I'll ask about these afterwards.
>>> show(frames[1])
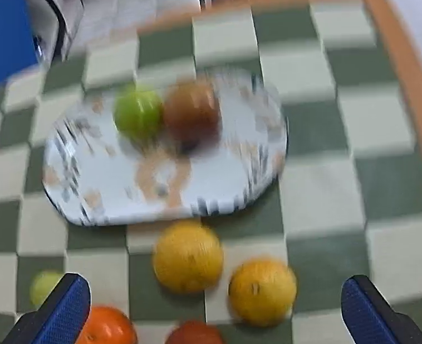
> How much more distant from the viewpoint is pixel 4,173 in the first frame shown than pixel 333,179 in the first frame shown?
approximately 9.8cm
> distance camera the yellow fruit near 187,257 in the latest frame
approximately 27.2cm
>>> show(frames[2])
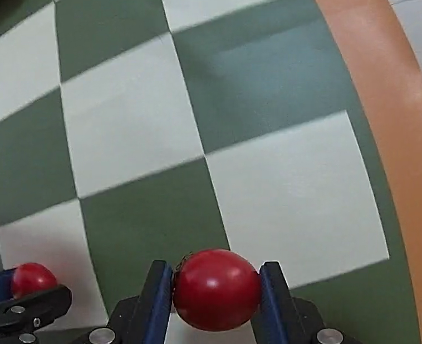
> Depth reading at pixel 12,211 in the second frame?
approximately 21.4cm
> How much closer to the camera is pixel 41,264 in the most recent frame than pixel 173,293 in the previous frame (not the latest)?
13.2cm
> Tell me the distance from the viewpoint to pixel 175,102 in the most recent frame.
approximately 19.1cm
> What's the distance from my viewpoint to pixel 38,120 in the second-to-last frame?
approximately 44.3cm
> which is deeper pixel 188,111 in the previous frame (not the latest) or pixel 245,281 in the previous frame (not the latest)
pixel 188,111 in the previous frame (not the latest)
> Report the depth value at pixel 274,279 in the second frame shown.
approximately 10.5cm
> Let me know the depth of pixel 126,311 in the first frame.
approximately 32.0cm
